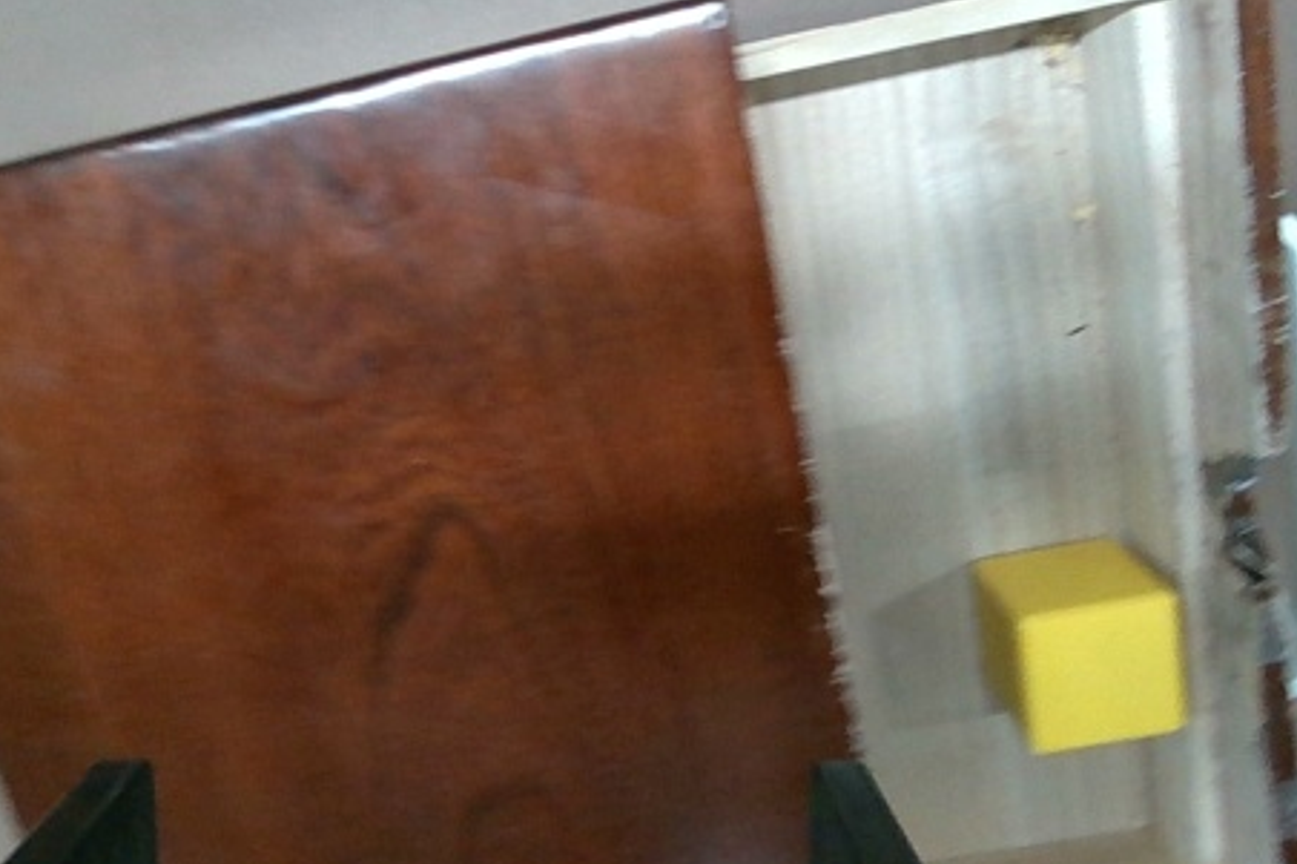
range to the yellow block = 351 mm
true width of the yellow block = 63 mm
